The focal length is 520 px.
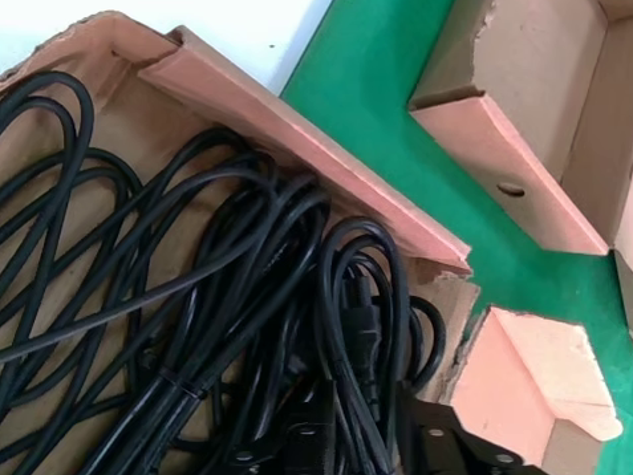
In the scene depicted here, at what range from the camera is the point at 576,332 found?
29.7 centimetres

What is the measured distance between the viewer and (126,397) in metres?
0.215

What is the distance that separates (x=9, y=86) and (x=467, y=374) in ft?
0.854

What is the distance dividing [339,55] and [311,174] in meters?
0.086

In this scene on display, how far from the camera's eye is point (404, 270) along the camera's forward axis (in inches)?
10.07

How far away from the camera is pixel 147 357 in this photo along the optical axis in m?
0.210

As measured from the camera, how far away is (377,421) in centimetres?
23.2

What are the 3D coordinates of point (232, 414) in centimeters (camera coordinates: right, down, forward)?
(-3.6, 7.7, 23.4)

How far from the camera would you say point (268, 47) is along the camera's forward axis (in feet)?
0.861

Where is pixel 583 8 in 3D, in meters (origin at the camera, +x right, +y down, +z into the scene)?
(0.233, -0.200, 0.428)

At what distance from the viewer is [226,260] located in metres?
0.204

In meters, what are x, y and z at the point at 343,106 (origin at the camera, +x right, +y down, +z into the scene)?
(0.015, -0.072, 0.282)

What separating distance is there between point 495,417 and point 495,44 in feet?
0.840

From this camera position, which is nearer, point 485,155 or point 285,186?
point 285,186

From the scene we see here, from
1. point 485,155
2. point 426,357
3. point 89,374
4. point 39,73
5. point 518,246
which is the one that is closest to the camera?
point 39,73

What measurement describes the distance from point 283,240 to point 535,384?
242 millimetres

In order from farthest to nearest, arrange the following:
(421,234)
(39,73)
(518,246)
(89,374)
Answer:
(518,246) > (421,234) > (89,374) > (39,73)

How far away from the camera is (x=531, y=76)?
385 mm

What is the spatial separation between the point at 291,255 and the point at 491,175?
16.4 cm

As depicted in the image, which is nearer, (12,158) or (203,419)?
(12,158)

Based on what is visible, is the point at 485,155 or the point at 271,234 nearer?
the point at 271,234

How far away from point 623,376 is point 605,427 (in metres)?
0.105

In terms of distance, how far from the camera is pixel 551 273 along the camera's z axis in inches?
15.65
